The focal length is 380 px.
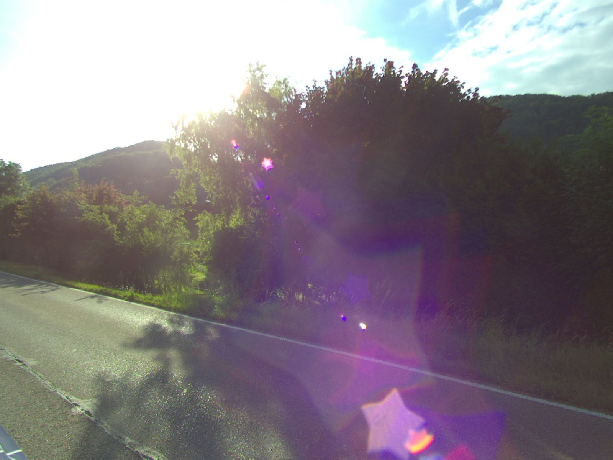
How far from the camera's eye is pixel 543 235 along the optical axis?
7818 millimetres

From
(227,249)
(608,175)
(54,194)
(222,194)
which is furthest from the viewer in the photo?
(54,194)

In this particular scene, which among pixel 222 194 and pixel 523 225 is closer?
pixel 523 225

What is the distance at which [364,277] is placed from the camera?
10.6 meters

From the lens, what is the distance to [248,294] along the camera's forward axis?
13587mm

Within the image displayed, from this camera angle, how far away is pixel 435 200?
29.2 ft

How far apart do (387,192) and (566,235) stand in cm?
368

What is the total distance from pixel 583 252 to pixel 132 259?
15769 millimetres

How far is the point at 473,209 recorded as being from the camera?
8.47 m

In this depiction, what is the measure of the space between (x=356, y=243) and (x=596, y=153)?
16.4 ft

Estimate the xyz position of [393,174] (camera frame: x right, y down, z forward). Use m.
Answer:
(2.19, -1.37, 9.79)

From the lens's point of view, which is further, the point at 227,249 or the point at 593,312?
the point at 227,249

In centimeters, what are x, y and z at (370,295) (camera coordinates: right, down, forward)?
(165, 166, 1008)

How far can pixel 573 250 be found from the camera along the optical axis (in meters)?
7.67

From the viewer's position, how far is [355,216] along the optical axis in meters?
9.63

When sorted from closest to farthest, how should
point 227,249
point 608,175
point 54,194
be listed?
point 608,175 → point 227,249 → point 54,194

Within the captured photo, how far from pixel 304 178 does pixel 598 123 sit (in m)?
6.29

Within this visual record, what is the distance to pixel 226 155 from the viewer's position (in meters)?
14.3

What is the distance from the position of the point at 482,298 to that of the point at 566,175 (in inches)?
114

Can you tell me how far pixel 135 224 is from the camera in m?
16.9

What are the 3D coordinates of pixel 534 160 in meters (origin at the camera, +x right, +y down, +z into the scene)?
(4.74, -1.41, 8.23)

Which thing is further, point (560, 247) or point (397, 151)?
point (397, 151)

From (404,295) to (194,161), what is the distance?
443 inches
